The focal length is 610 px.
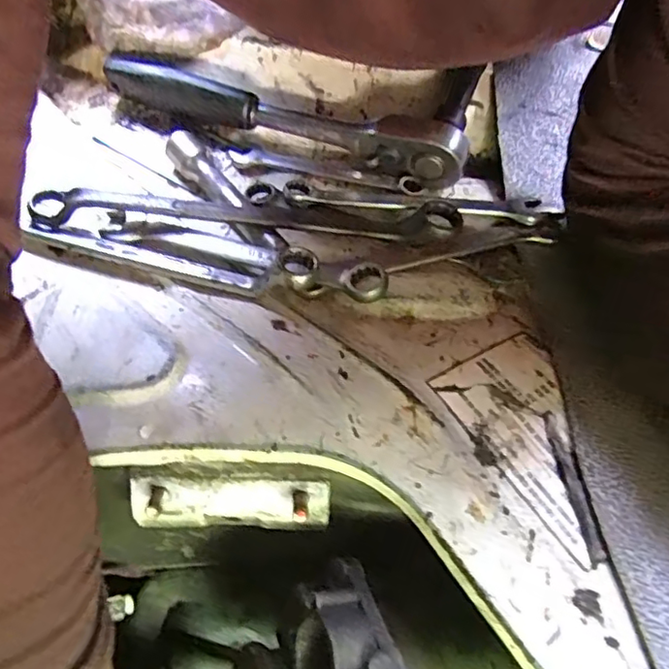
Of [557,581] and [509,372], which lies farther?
[509,372]

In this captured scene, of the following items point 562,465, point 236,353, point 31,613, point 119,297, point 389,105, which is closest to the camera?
point 31,613

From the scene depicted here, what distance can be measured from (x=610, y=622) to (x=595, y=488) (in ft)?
0.179

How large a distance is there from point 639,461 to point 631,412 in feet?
0.071

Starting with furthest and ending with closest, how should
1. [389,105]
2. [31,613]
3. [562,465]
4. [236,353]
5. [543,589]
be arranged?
[389,105], [236,353], [562,465], [543,589], [31,613]

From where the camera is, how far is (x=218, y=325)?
0.318 m

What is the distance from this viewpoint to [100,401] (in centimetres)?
28.9

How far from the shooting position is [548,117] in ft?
1.321

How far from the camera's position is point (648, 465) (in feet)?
0.857

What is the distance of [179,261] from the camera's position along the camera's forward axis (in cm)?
33.9

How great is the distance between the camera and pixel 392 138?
366mm

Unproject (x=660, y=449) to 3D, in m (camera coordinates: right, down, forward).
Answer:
(0.138, 0.048, 0.258)

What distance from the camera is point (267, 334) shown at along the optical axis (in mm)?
313

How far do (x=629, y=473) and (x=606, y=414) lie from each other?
0.090 feet

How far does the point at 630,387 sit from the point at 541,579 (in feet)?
0.309

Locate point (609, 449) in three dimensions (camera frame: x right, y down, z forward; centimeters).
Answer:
(12.3, 5.2, 27.4)

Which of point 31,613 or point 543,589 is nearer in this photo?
point 31,613

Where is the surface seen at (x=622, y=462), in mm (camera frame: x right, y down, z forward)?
(127, 57, 269)

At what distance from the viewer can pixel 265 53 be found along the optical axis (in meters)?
0.417

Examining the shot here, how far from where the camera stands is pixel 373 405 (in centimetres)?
28.6

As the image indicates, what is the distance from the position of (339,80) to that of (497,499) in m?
0.291

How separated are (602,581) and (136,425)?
0.693 feet

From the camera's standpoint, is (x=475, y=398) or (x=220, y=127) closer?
(x=475, y=398)
